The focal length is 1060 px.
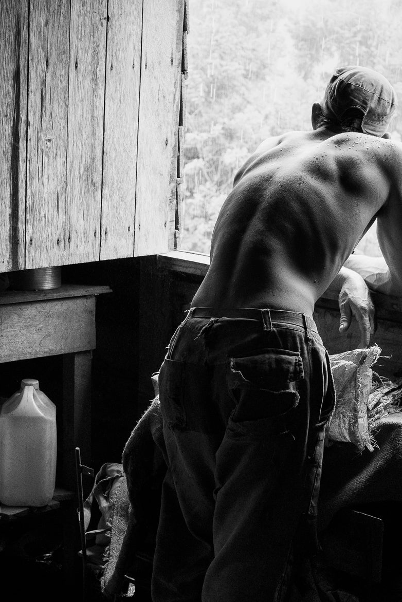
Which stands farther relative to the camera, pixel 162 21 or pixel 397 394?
pixel 162 21

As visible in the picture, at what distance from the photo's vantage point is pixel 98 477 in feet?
14.6

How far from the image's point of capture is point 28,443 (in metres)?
4.23

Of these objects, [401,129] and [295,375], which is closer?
[295,375]

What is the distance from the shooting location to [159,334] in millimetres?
4611

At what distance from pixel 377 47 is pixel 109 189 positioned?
1150 mm

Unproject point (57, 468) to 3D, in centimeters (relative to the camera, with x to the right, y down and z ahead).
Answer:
(-62, 72, 452)

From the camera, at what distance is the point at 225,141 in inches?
173

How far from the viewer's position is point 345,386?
337 cm

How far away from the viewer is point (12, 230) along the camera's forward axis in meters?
3.86

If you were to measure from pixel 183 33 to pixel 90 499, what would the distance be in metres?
1.96

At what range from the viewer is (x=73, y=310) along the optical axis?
14.1ft

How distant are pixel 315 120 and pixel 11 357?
4.80ft

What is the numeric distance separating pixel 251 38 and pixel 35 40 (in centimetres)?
91

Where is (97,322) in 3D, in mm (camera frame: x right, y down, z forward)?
(-476, 100, 4890)

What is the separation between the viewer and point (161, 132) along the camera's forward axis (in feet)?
14.3

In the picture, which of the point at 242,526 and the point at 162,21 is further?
the point at 162,21

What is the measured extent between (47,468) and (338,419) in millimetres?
1461

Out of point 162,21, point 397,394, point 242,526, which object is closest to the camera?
point 242,526

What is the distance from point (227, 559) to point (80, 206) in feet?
5.31

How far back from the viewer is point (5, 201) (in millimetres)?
3824

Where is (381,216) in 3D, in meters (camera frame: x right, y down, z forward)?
(0.60, -0.28, 3.50)

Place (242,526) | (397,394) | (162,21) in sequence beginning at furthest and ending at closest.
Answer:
(162,21) > (397,394) > (242,526)
